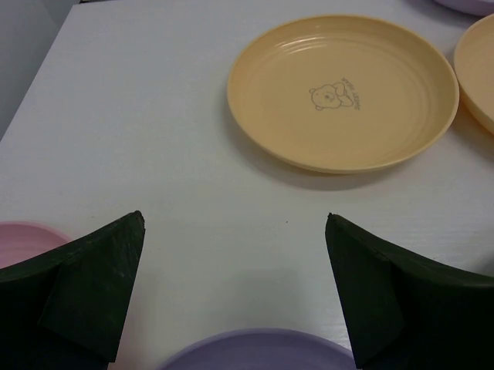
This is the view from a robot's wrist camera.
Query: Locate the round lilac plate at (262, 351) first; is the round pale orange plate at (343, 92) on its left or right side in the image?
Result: right
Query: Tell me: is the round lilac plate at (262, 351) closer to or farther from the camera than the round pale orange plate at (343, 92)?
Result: closer
